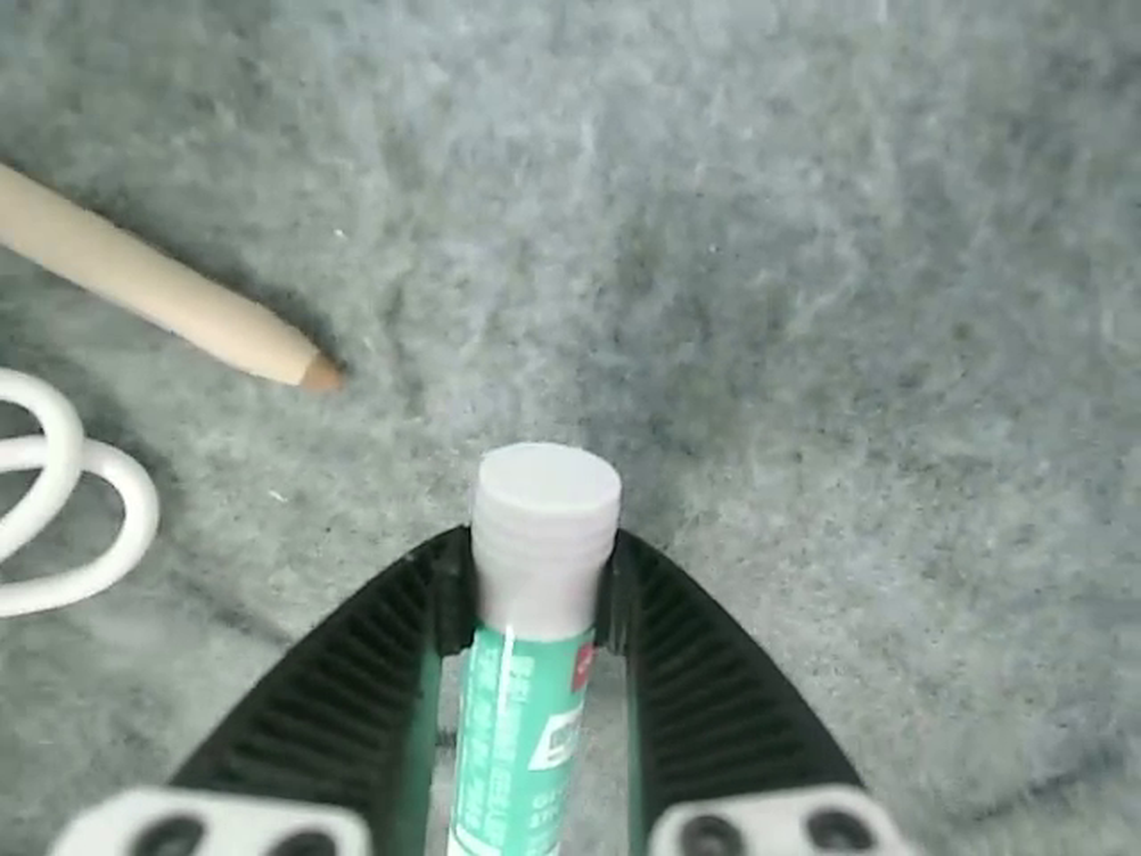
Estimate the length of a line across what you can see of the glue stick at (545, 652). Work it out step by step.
Actual size ~ 1.8 cm
Edges: (472, 647), (590, 656)
Size in pixels = sqrt((590 - 472)**2 + (656 - 647)**2) = 118 px
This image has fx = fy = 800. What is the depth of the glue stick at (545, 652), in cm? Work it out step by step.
Depth = focal length * actual size / size in pixels = 800 * 1.8 / 118 = 12.2 cm
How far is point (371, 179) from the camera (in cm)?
13.5
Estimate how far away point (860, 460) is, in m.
0.152
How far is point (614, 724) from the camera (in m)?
0.173
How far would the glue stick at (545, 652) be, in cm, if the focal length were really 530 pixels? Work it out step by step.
Depth = focal length * actual size / size in pixels = 530 * 1.8 / 118 = 8.1 cm
